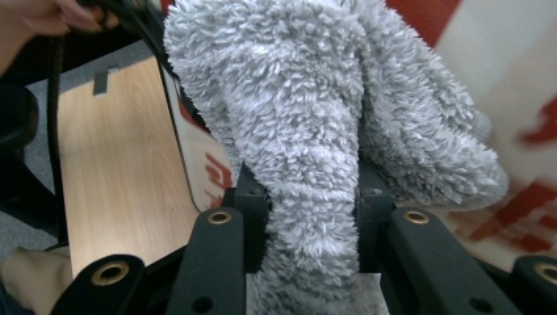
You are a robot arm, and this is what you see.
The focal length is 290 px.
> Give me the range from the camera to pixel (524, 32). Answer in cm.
Pixel (524, 32) sits about 8 centimeters away.
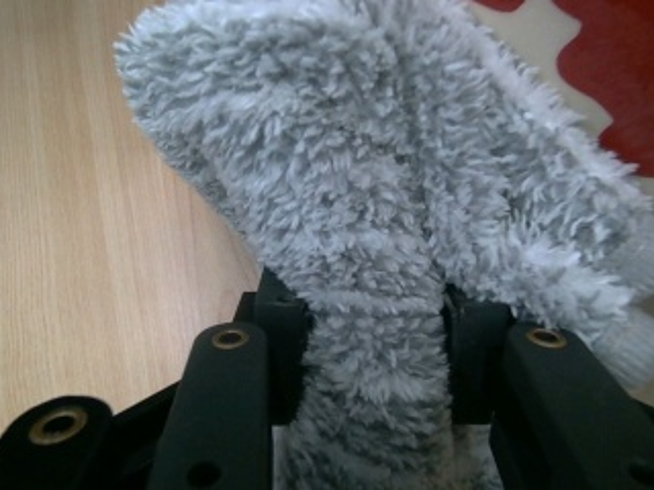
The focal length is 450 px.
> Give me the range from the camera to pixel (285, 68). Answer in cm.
Pixel (285, 68) sits about 7 centimeters away.
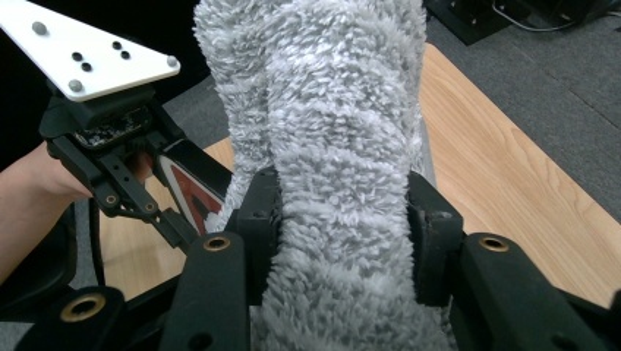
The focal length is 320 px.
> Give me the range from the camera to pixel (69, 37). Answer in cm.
Pixel (69, 37) sits about 16 centimeters away.
